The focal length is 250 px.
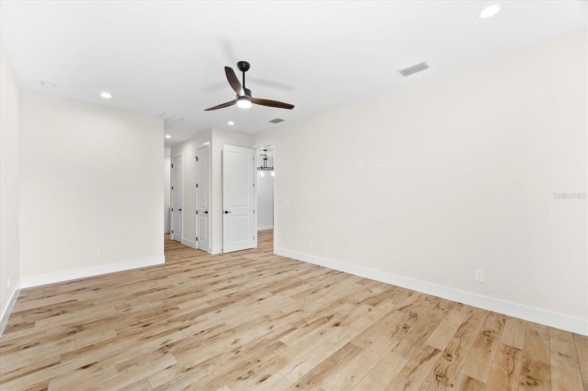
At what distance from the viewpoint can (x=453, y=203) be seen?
3070 millimetres

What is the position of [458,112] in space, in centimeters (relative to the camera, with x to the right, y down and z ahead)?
(202, -102, 304)

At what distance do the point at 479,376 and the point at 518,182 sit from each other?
1.99 metres

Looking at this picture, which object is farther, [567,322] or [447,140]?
[447,140]

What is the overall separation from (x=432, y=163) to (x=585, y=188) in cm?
135

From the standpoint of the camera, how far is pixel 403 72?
10.2 feet

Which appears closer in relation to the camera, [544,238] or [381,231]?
[544,238]

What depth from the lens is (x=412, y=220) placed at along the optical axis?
3436 mm

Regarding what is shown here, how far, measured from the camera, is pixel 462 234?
3.00m

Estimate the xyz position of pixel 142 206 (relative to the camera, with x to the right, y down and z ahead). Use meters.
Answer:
(-2.84, 0.20, 4.66)

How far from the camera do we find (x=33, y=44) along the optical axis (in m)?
2.51

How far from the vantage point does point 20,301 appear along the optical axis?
304cm

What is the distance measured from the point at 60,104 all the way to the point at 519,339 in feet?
21.3

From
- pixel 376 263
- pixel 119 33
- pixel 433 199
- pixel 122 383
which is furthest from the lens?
pixel 376 263

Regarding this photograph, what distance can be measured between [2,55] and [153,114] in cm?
216

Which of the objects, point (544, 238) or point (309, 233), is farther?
point (309, 233)

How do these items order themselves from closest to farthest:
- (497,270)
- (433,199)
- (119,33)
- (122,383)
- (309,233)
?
(122,383) < (119,33) < (497,270) < (433,199) < (309,233)

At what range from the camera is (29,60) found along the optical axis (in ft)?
9.21

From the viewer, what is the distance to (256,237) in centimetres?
621

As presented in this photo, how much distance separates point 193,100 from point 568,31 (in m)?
4.50

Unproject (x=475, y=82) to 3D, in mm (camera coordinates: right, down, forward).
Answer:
(2143, -1330, 2926)

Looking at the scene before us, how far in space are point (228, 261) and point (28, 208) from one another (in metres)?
3.09

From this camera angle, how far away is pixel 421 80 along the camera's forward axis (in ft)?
10.9
